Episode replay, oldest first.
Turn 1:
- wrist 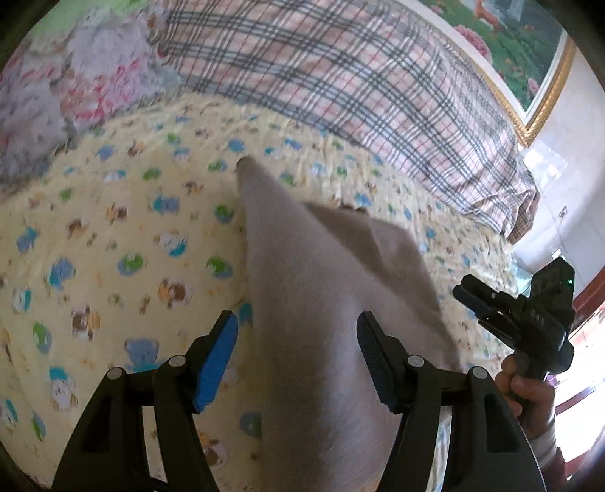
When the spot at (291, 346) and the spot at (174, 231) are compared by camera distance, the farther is the spot at (174, 231).
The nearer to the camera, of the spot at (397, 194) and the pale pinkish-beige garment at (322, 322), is the pale pinkish-beige garment at (322, 322).
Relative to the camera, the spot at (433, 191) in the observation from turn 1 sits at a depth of fifty-six centimetres.
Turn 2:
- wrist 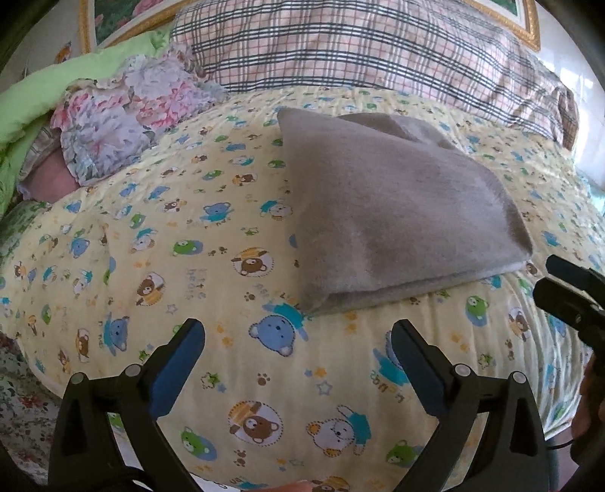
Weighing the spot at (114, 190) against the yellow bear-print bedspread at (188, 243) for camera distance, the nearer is the yellow bear-print bedspread at (188, 243).
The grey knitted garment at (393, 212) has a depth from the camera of fifteen centimetres.
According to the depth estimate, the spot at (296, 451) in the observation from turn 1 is eleven centimetres from the camera.
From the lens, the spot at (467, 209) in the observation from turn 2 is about fifteen centimetres away.
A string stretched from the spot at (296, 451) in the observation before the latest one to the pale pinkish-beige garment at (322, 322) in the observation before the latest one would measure nine centimetres.
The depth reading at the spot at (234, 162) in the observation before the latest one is thirty-two centimetres.
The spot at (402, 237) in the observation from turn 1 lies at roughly twenty-nine centimetres from the camera.
